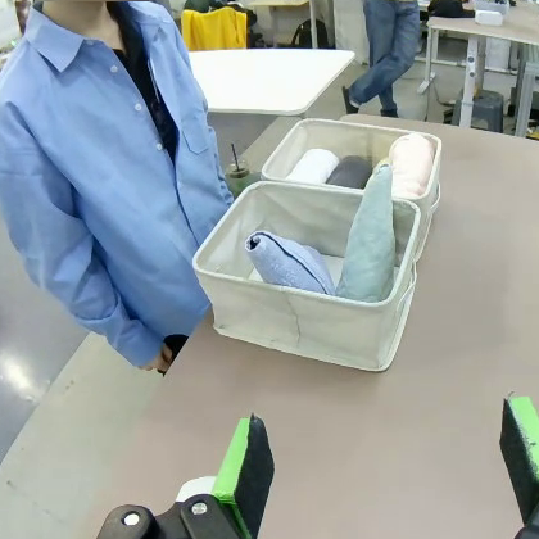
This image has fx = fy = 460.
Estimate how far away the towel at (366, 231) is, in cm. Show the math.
Actual span ~ 6.2 cm
Endpoints: (352, 228), (394, 237)
Apparent span = sqrt((394 - 352)**2 + (237 - 228)**2) = 43 px
Depth = focal length * actual span / apparent span = 460 * 6.2 / 43 = 66.3 cm
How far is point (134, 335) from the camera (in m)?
0.848
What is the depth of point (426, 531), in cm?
48.4
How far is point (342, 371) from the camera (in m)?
0.646
